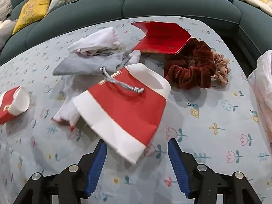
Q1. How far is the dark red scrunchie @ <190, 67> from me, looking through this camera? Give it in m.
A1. 0.149

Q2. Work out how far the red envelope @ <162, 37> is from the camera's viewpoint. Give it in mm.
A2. 187

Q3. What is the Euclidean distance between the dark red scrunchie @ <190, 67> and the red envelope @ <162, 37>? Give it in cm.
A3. 7.7

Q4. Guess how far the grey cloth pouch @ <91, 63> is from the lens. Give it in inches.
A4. 6.4

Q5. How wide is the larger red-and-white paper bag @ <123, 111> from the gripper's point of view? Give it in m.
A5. 0.082

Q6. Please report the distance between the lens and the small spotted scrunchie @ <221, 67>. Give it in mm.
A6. 161

